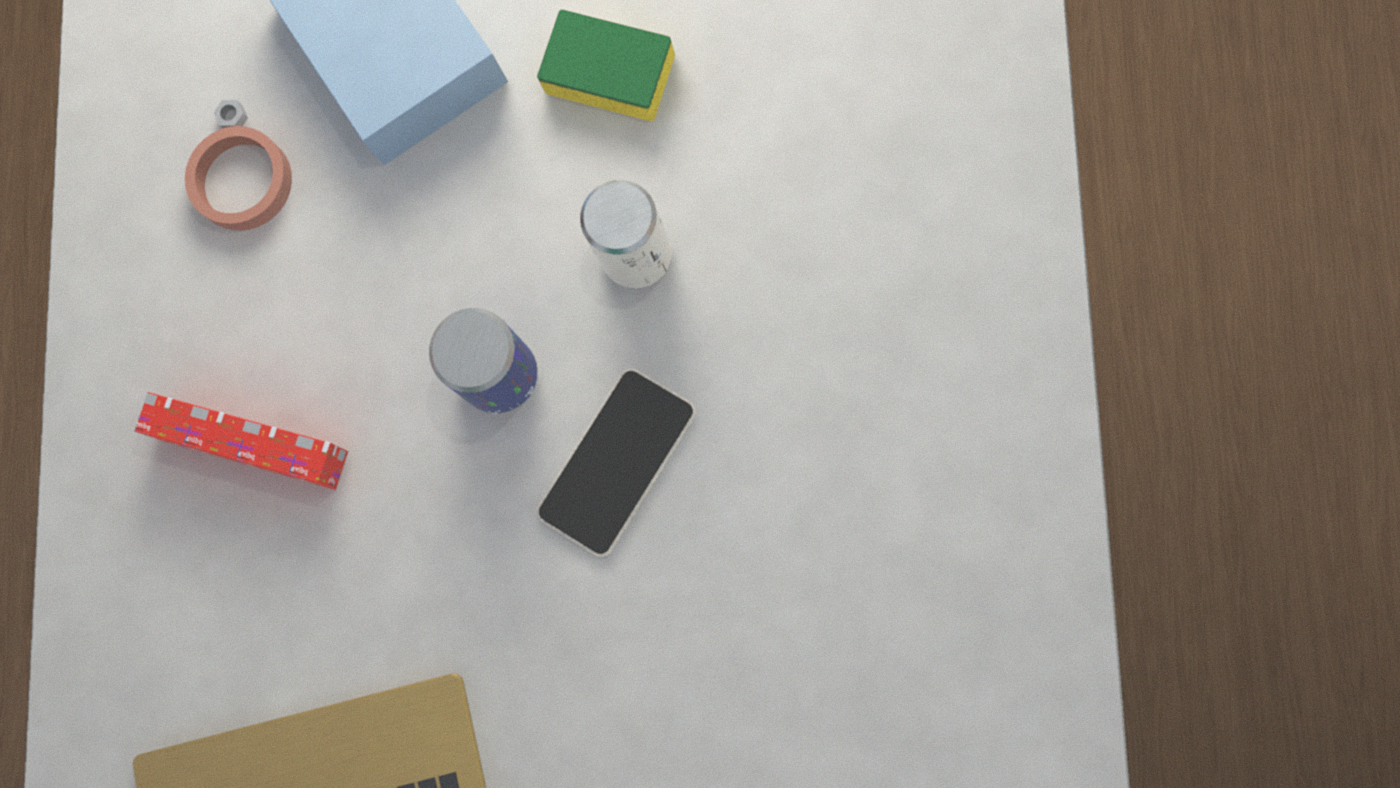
Judging by eye, the nut @ (228, 107) is 1.50 m from the camera.
From the lens, the can @ (483, 360) is about 1.32 m away.
Seen from the camera, the phone @ (616, 462) lies at a depth of 1.40 m.
Seen from the camera, the point at (333, 774) lies at a depth of 1.37 m.
